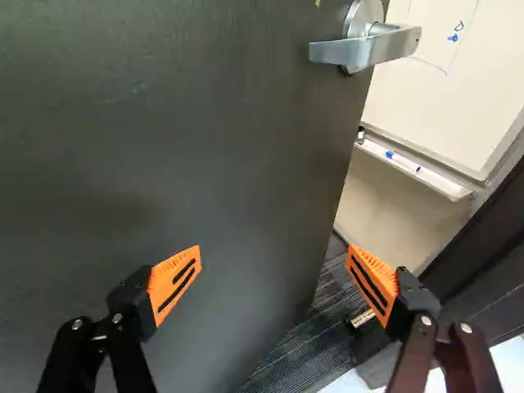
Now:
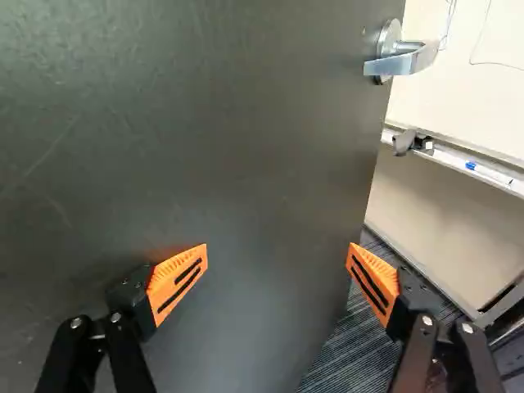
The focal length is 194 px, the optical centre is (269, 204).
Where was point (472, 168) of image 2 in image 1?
[390, 156]
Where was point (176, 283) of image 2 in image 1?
on the gripper
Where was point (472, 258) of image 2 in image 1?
[399, 238]
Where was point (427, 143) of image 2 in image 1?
[360, 133]
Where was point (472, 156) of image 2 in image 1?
[390, 145]
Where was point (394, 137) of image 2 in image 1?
hidden
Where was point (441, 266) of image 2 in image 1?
[376, 246]
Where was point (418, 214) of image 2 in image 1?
[359, 199]
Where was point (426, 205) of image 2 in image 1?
[365, 192]
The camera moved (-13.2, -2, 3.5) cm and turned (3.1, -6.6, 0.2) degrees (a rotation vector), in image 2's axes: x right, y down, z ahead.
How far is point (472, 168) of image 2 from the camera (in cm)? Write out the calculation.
Same point in image 1: (390, 156)
Lens distortion: too large to triangulate
Depth ≈ 56.1 cm
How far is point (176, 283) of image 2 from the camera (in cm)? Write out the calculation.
Same point in image 1: it moves with the camera, so can't triangulate
Depth ≈ 14.7 cm
